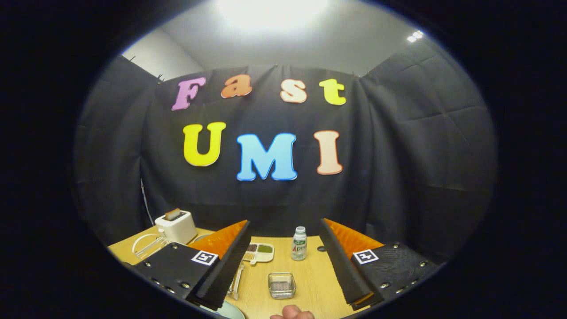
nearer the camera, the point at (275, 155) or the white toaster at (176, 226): white toaster at (176, 226)
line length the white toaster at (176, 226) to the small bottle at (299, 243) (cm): 54
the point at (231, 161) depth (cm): 79
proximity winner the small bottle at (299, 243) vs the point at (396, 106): small bottle at (299, 243)
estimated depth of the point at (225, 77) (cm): 78
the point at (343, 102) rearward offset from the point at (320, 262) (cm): 40
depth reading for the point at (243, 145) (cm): 79
